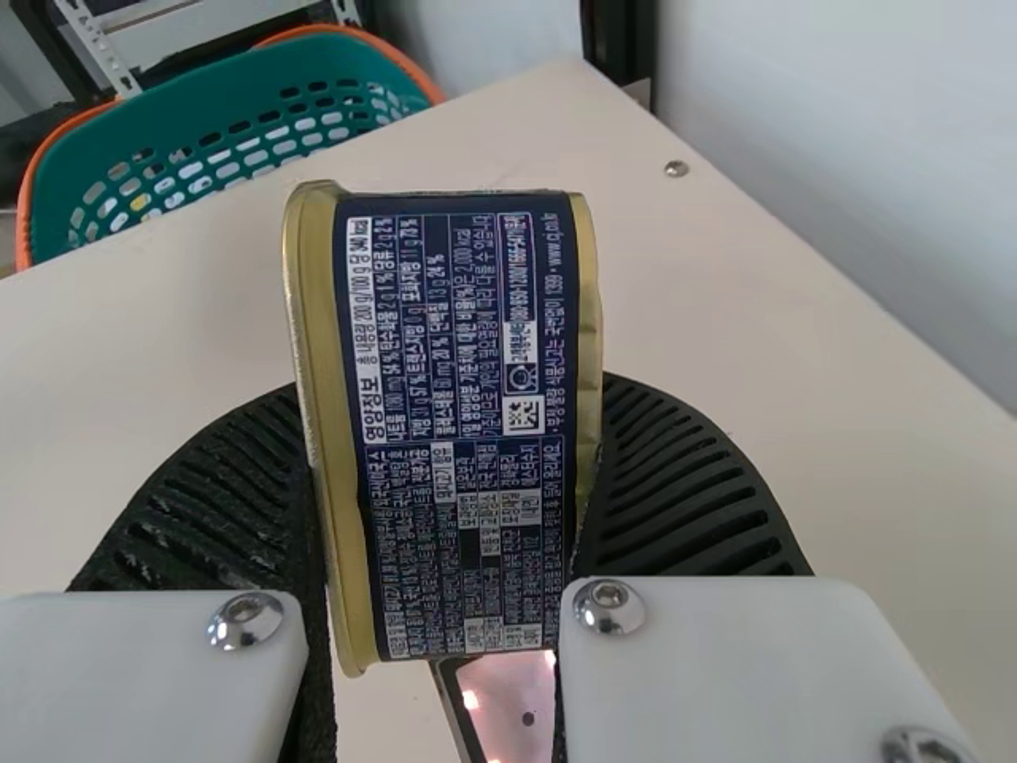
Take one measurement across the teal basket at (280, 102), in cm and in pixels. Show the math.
Actual span ≈ 38.3 cm
Edges: (30, 202), (399, 54)
Span in pixels = sqrt((399 - 30)^2 + (202 - 54)^2) = 398 px
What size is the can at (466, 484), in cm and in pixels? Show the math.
Actual span ≈ 7.7 cm
Edges: (430, 194), (487, 650)
Span in pixels = sqrt((487 - 430)^2 + (650 - 194)^2) = 460 px
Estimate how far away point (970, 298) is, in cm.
30.0
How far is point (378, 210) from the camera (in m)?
0.09
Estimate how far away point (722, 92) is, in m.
0.42
